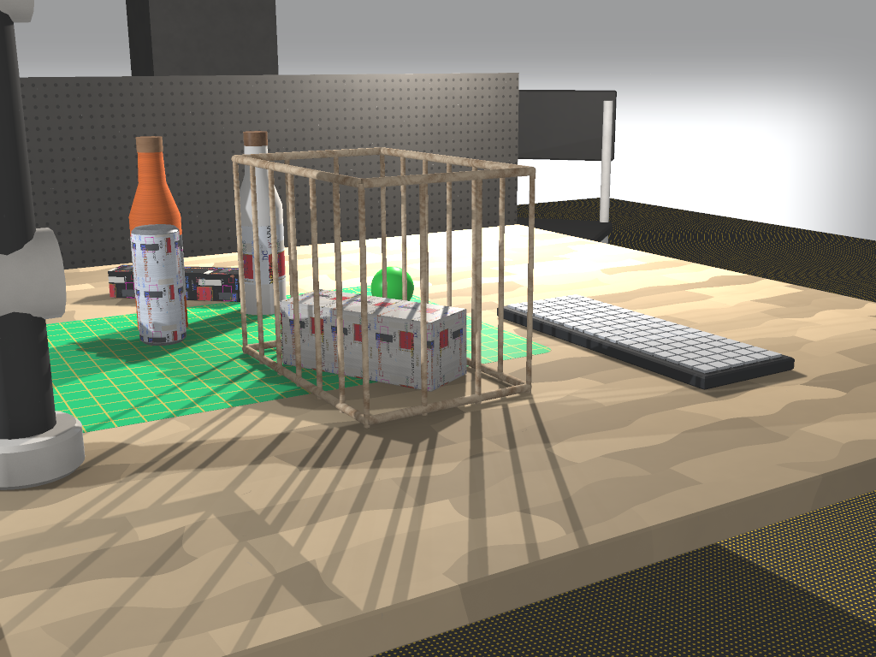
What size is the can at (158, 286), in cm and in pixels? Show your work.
Actual size ≈ 13.9 cm
Endpoints: (154, 224), (163, 345)
Apparent size = √((163 - 154)² + (345 - 224)²) = 121 px
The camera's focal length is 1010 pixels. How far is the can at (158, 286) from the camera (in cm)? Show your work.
Distance from the camera = focal length · actual size / apparent size = 1010 · 13.9 / 121 = 116.0 cm
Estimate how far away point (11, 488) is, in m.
0.769
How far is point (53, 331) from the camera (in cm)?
123.3
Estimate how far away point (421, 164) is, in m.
1.930
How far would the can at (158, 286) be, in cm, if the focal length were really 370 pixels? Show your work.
Distance from the camera = focal length · actual size / apparent size = 370 · 13.9 / 121 = 42.5 cm
